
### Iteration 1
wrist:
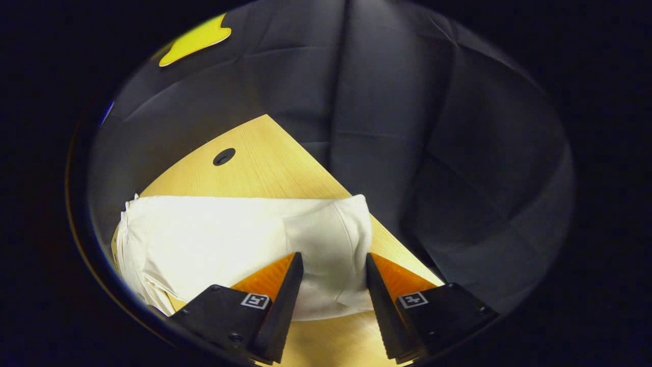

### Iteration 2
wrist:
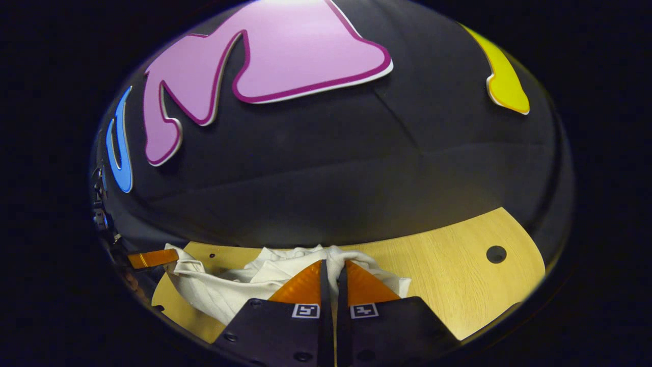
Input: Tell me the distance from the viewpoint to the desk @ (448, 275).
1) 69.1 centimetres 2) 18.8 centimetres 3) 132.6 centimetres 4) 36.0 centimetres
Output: 2
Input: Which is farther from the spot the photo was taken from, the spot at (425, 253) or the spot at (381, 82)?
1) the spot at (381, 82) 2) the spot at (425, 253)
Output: 2
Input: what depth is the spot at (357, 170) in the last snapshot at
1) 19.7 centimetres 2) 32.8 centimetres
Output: 1
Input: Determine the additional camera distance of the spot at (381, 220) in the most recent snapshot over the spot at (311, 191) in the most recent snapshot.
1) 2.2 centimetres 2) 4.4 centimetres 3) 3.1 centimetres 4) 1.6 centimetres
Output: 2
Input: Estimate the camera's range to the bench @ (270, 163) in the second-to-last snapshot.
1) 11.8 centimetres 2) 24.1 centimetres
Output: 2
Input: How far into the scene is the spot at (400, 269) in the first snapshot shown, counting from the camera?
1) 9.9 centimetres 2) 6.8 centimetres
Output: 1
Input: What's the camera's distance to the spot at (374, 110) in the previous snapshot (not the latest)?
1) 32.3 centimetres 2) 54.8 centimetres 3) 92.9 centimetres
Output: 1
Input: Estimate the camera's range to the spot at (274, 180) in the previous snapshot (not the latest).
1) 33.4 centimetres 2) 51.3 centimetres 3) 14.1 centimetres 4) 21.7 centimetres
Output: 4
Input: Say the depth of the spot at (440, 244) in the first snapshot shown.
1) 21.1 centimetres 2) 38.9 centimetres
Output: 2
